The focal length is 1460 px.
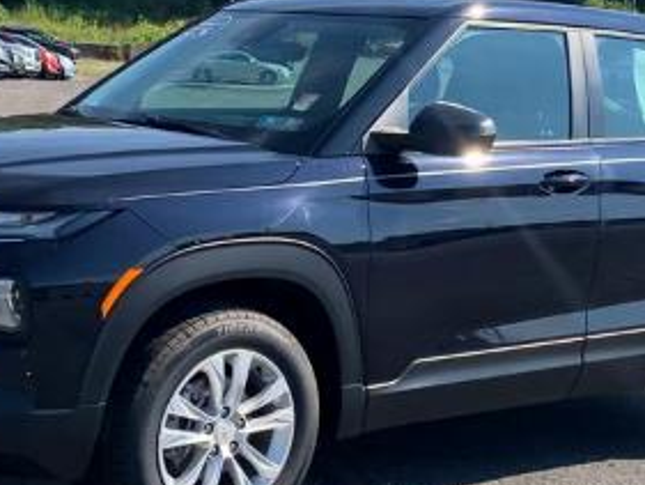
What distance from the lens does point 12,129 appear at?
5072 millimetres

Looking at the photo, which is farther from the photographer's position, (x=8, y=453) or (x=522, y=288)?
(x=522, y=288)

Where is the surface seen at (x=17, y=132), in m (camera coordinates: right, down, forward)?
(-1.05, -0.38, 5.00)

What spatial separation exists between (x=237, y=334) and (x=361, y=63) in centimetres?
116

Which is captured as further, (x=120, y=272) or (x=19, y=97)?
(x=19, y=97)

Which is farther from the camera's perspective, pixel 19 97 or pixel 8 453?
pixel 19 97

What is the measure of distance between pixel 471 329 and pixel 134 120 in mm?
1445

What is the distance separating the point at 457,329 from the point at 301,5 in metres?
1.50

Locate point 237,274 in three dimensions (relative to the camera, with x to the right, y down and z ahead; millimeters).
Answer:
(-259, 98, 4444)

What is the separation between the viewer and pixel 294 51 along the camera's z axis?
5.39 m

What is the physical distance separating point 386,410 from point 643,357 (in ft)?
4.15

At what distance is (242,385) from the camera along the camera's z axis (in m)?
4.56

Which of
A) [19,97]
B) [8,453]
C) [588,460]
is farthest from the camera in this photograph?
[19,97]

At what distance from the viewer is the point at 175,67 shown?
18.7ft

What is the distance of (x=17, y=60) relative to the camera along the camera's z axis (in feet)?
141

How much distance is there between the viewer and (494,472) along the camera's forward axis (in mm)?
5637

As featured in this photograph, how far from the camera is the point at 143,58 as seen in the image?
19.6 ft

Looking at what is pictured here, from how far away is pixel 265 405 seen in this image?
4.62 meters

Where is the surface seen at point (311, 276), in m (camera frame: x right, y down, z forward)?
(-0.04, 0.11, 4.59)

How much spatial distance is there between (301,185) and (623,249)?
1476 millimetres

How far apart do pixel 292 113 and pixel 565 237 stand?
3.60 feet

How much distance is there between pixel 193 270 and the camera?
4.34 metres

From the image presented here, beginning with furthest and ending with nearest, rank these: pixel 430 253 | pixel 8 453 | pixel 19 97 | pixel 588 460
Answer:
pixel 19 97, pixel 588 460, pixel 430 253, pixel 8 453
